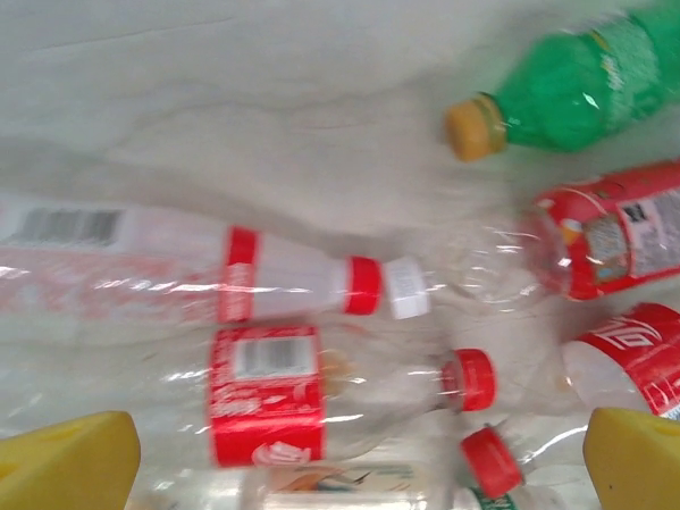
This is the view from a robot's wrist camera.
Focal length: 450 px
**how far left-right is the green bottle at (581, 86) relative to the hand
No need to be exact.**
Right: 0.10 m

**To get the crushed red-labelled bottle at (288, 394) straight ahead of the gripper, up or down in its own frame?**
Down

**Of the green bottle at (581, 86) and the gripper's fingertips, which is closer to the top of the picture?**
The green bottle at (581, 86)

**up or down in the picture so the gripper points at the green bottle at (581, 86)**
Up

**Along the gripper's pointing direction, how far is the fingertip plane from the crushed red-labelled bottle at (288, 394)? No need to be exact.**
About 0.07 m

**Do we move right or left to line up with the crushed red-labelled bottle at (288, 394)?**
Left

